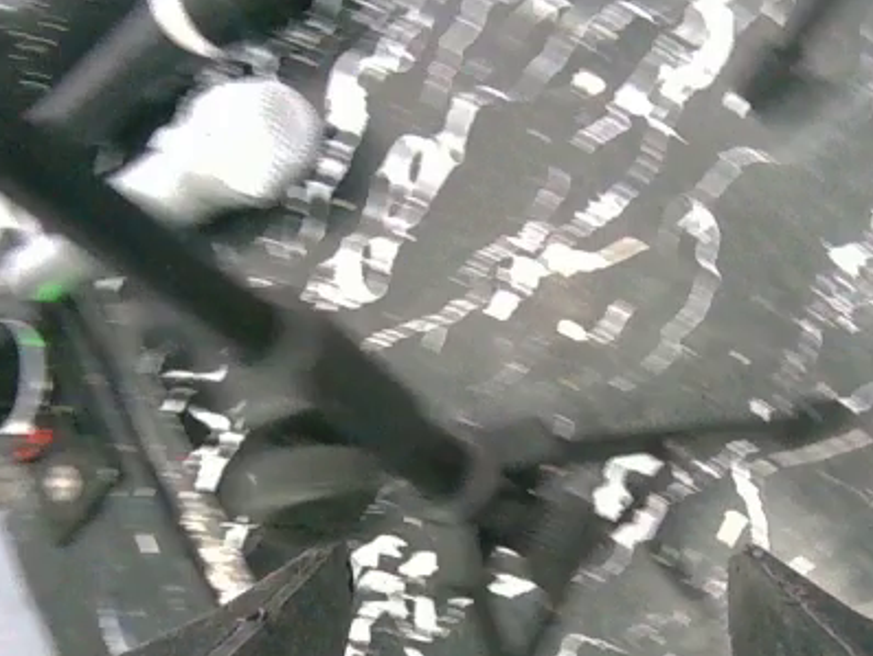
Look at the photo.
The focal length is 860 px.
As seen from the camera, a string stretched from the gripper to the mic near column 244, row 137 would run in which direction, left or right?

left

Relative to the mic near column 244, row 137, which way, left or right in the camera view, is the gripper's sideways misalignment?

right

